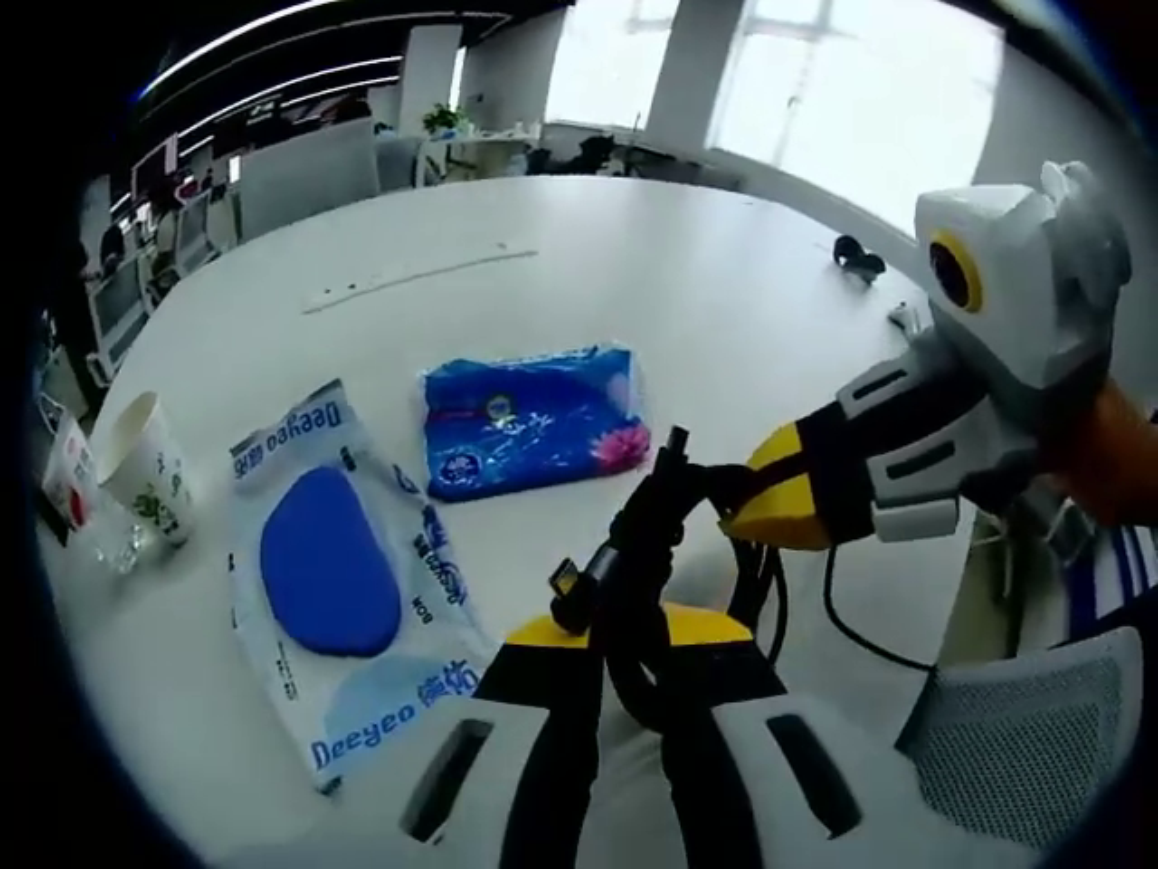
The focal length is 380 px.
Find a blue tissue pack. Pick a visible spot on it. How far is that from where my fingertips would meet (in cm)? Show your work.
Where the fingertips would meet: at (608, 594), depth ≈ 12.4 cm
Blue tissue pack: at (540, 420), depth ≈ 22.3 cm
Forward = object depth − fingertip depth = 22.3 − 12.4 = 9.9 cm
Right of the fingertips ≈ -4.3 cm
Down from the fingertips ≈ -6.6 cm
Total distance = √(forward² + right² + down²) = √(9.9² + (-4.3)² + (-6.6)²) = 12.7 cm
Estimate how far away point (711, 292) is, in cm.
43.0
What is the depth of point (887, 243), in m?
1.48
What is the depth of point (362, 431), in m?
0.20
